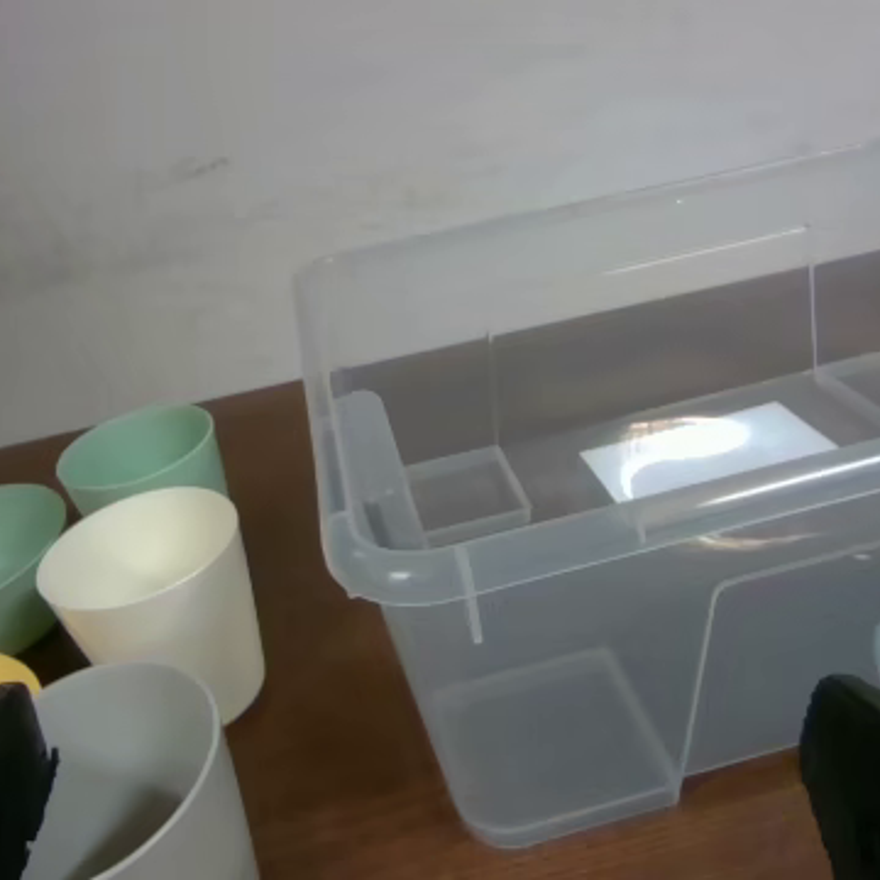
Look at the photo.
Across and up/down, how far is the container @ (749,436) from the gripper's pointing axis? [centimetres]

right by 17.8 / down by 12.2

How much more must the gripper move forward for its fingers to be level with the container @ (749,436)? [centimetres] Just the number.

33.3

